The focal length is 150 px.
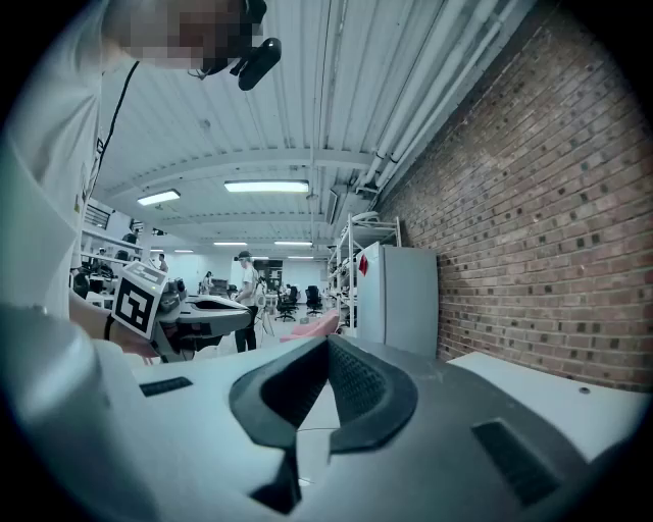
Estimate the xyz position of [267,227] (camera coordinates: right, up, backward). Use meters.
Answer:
(-1.645, 0.813, -3.850)

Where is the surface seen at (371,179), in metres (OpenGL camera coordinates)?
(0.571, 1.074, -1.922)

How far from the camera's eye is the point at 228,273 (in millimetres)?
4206

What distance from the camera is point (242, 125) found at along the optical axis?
50.14 inches

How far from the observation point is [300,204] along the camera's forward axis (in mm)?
3113

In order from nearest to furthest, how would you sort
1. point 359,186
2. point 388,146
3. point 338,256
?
point 388,146
point 359,186
point 338,256

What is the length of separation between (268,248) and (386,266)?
392.4 cm

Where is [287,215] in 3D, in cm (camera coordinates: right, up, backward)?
(-100.9, 101.4, -347.2)

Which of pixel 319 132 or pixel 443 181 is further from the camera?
pixel 319 132

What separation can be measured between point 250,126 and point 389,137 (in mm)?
1508

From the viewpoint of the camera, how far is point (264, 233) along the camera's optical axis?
4161 mm

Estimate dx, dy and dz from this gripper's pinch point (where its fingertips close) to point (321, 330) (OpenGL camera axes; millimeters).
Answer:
(-84, -759, -1516)

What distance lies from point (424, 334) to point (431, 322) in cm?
10.8

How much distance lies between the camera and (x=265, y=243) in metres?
4.142

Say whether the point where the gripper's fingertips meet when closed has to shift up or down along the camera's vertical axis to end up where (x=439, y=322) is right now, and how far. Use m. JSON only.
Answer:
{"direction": "down", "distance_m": 0.497}

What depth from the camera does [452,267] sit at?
100.7 cm

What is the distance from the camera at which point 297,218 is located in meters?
3.492

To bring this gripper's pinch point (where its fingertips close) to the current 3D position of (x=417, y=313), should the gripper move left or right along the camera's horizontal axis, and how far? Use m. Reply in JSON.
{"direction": "right", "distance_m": 0.665}

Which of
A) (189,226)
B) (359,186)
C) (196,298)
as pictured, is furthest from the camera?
(189,226)

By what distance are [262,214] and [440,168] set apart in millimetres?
3494

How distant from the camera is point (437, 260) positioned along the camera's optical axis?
118.2 cm

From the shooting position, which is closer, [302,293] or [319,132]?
[319,132]

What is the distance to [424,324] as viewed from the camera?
3.342 ft

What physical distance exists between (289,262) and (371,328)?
3.888m

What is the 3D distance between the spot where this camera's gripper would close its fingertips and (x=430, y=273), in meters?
1.265

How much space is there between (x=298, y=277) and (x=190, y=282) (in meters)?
3.758

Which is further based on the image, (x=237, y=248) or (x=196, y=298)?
(x=237, y=248)
